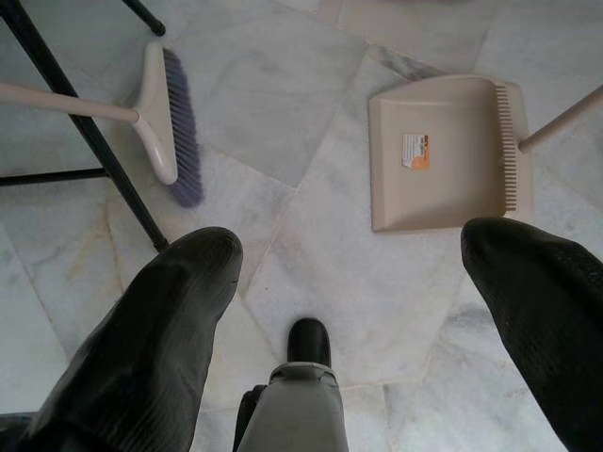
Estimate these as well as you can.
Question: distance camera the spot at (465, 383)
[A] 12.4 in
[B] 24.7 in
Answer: B

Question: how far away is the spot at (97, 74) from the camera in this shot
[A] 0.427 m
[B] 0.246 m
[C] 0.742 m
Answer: C

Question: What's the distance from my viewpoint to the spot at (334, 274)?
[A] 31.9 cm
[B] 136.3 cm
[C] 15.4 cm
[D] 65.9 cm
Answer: D

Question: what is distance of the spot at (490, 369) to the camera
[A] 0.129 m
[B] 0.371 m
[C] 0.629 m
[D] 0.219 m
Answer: C

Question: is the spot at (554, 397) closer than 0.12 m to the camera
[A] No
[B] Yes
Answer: B

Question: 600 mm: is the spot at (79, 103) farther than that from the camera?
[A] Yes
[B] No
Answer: B

